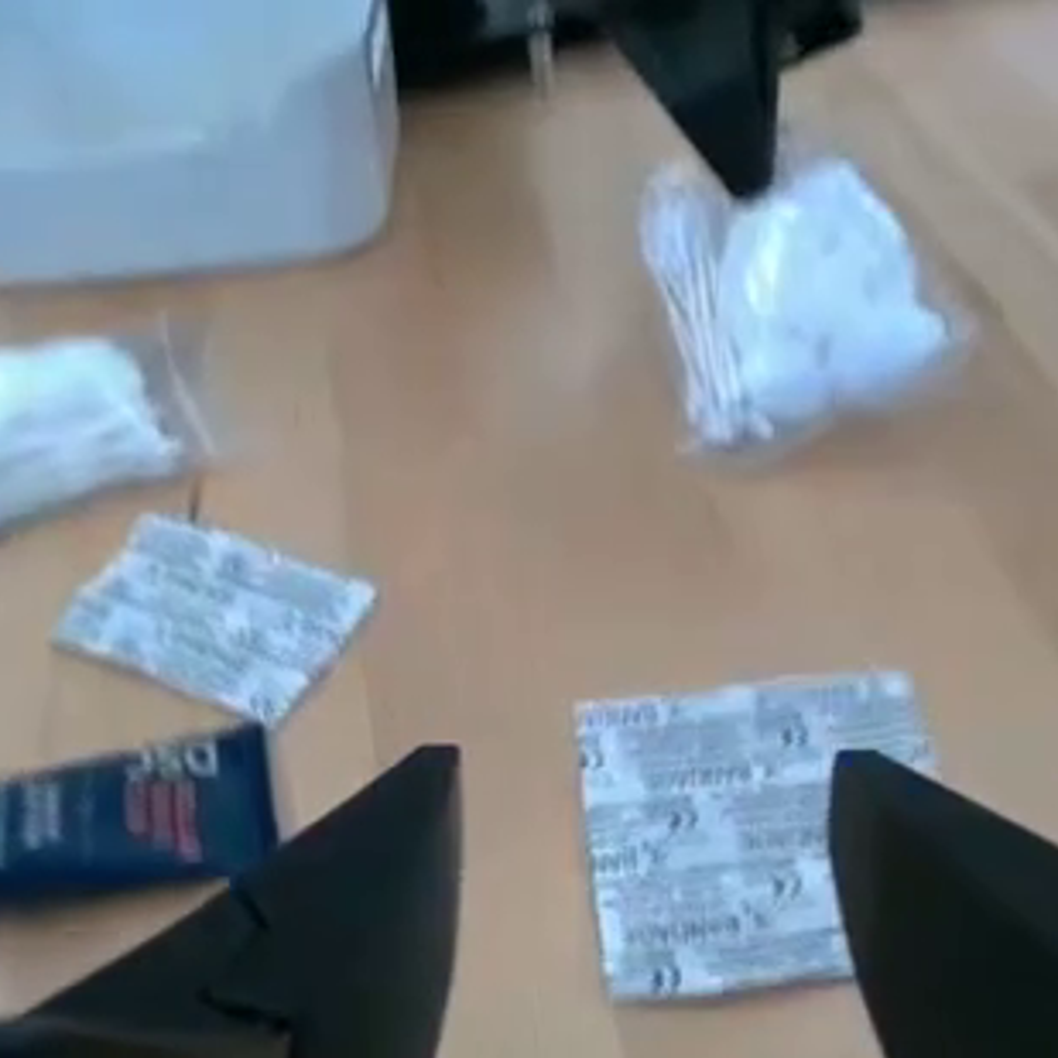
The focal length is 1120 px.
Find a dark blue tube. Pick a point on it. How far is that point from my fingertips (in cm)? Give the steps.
Where the fingertips would meet: pixel (660, 800), depth ≈ 10.9 cm
Dark blue tube: pixel (152, 816), depth ≈ 28.1 cm
Forward = object depth − fingertip depth = 28.1 − 10.9 = 17.2 cm
Right of the fingertips ≈ -11.2 cm
Down from the fingertips ≈ 3.4 cm
Total distance = √(forward² + right² + down²) = √(17.2² + (-11.2)² + 3.4²) = 20.8 cm
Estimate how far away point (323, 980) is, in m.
0.06
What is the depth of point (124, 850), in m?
0.28
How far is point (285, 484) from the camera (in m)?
0.37
